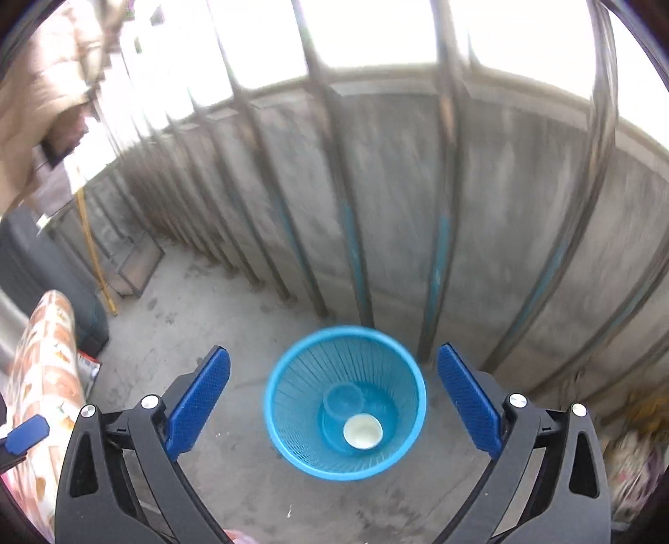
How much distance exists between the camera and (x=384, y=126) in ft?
1.211

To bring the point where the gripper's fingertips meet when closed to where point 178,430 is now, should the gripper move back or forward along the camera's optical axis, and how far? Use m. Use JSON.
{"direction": "back", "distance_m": 0.072}

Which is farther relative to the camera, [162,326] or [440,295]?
[162,326]

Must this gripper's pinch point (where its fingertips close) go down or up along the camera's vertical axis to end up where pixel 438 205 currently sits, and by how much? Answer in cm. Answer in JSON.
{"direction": "up", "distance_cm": 11.8}

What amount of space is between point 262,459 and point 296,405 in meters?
0.227

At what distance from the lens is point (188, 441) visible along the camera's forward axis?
60 mm

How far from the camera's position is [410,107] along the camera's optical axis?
31.7cm

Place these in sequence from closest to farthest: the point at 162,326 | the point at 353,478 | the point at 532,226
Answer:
the point at 353,478 → the point at 532,226 → the point at 162,326

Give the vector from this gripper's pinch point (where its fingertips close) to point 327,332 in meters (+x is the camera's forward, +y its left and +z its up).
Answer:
(0.309, 0.008, -0.059)

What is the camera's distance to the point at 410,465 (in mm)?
417

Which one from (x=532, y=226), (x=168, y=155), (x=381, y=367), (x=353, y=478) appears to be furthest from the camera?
(x=168, y=155)

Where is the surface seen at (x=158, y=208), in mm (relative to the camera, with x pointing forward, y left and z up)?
(1033, 856, 339)

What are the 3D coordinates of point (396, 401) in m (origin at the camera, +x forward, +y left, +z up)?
(0.465, -0.131, -0.251)

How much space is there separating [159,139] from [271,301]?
626 millimetres

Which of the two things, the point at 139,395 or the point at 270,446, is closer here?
the point at 270,446

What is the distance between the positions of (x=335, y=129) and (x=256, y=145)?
0.157m

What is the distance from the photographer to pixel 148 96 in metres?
0.445

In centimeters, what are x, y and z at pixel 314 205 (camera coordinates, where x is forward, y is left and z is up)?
(60.9, 4.2, 17.2)

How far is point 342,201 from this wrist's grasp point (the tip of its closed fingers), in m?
0.261

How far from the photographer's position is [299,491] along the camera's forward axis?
0.420 meters

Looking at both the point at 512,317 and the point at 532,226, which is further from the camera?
the point at 512,317

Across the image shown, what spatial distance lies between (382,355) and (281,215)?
12.24 inches

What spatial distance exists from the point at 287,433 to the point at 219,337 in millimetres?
492

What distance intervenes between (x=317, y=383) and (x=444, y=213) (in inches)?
15.61

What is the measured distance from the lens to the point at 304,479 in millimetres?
439

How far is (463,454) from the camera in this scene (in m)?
0.400

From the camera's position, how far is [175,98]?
41.1 centimetres
